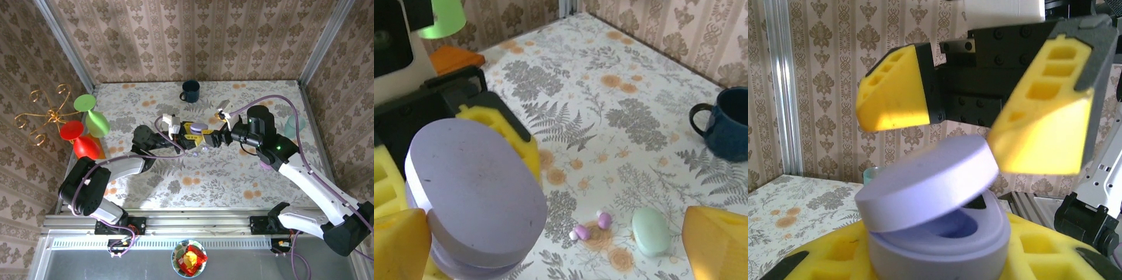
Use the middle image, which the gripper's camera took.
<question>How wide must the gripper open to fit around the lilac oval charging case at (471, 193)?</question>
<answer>3.9 centimetres.</answer>
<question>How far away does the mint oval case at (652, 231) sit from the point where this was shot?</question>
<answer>37.2 centimetres.</answer>
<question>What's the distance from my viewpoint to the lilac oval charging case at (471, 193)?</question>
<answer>9.7 centimetres.</answer>
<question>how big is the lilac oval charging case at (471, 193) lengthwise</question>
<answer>5.9 centimetres.</answer>
